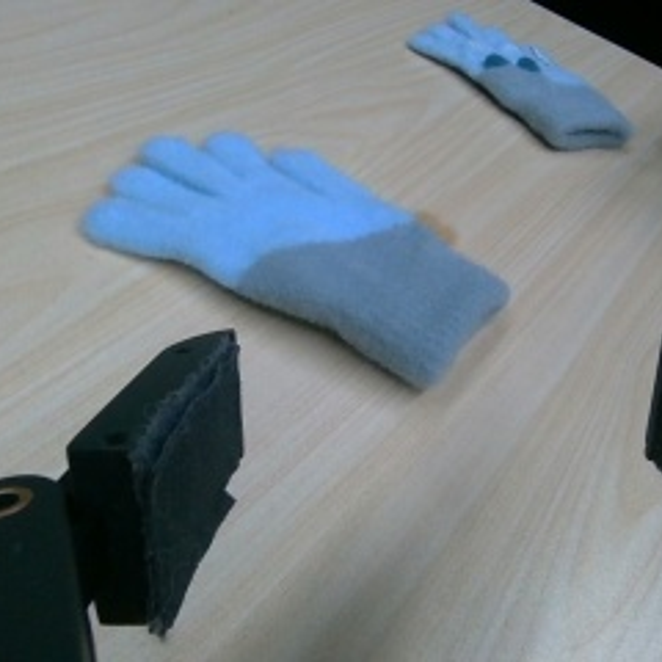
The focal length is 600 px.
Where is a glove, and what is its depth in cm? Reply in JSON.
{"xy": [233, 211], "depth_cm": 19.8}
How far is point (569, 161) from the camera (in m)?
0.296
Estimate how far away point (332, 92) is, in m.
0.284
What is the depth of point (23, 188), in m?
0.194
